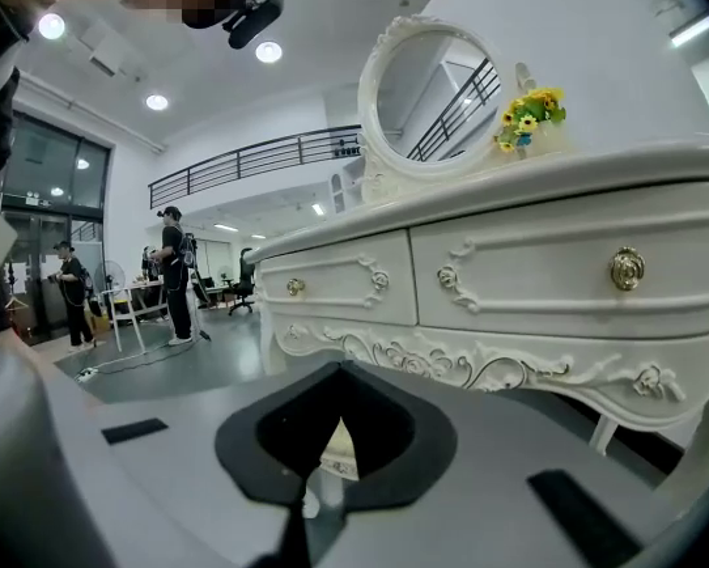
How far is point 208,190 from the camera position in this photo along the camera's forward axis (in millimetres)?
3659

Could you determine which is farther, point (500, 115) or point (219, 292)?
point (219, 292)

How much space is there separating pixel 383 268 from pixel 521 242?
0.504 ft

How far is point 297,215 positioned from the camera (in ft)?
18.441

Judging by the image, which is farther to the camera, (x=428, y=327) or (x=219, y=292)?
(x=219, y=292)

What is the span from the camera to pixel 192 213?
3.830 metres

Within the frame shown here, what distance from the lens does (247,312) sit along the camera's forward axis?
10.899 feet

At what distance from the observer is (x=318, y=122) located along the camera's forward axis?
3.717m

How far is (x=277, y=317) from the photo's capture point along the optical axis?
1.390ft

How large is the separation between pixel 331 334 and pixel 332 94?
5906mm

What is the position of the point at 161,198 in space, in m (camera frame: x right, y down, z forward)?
(-5.156, -2.219, 3.635)

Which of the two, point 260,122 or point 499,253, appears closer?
point 499,253

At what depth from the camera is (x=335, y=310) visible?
317 millimetres

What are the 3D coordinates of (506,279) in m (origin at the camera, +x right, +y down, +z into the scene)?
(0.141, -0.002, 0.160)

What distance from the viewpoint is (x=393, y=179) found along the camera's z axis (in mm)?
605

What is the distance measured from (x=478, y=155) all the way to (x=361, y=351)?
56.4 cm

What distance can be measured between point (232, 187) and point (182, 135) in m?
2.733
